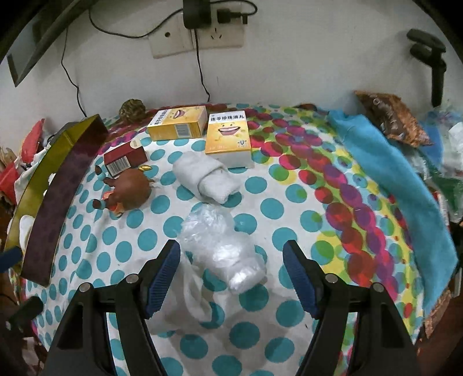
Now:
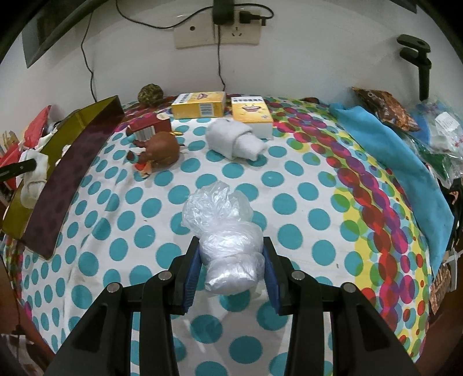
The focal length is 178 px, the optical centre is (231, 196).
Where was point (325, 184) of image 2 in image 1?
[308, 228]
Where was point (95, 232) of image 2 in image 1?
[78, 272]
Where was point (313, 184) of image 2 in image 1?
[293, 230]
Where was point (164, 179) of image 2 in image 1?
[135, 220]
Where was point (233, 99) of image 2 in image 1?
[211, 117]
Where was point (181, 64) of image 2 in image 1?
[161, 74]
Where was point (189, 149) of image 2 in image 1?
[161, 183]
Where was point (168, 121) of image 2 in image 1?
[141, 149]
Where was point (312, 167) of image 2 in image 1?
[295, 205]
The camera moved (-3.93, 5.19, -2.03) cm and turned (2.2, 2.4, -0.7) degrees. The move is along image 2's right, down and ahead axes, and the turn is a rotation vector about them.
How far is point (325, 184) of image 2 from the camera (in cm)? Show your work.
Same point in image 1: (308, 228)
Lens distortion: too large to triangulate
Depth ≈ 18.2 cm
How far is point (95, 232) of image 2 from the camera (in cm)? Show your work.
Same point in image 1: (78, 272)
Lens distortion: too large to triangulate
Depth ≈ 14.3 cm
